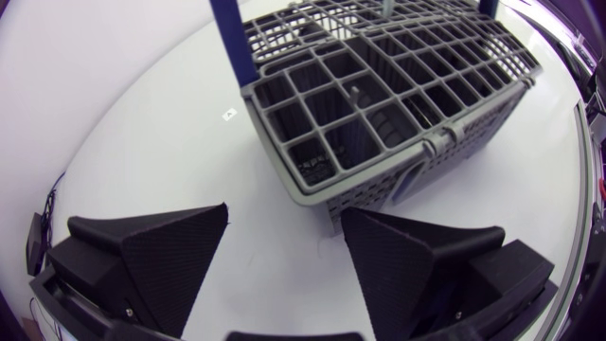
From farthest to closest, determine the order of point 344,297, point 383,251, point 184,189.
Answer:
point 184,189
point 344,297
point 383,251

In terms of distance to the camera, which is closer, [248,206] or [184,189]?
[248,206]

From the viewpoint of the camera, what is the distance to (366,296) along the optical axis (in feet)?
0.230

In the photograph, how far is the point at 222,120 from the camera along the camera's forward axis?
262 mm

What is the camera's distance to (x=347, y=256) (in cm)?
15.7

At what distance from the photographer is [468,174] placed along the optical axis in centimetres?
16.1

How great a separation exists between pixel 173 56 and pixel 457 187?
0.578 m

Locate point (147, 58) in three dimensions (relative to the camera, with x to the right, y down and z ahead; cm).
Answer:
(-38.1, -25.0, 42.1)

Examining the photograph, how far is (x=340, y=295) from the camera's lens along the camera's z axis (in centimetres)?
14.2

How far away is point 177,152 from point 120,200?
0.129 m

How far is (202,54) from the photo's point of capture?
1.235ft

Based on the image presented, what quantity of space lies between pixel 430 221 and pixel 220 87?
31.5 centimetres

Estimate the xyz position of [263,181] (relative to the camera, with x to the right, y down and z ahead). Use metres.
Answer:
(-0.030, 0.026, 0.207)

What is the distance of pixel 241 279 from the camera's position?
0.534ft

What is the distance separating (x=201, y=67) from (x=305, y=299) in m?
0.388

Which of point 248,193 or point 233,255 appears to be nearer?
point 233,255

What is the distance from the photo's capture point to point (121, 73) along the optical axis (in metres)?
0.387

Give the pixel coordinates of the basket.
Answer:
[379,95]
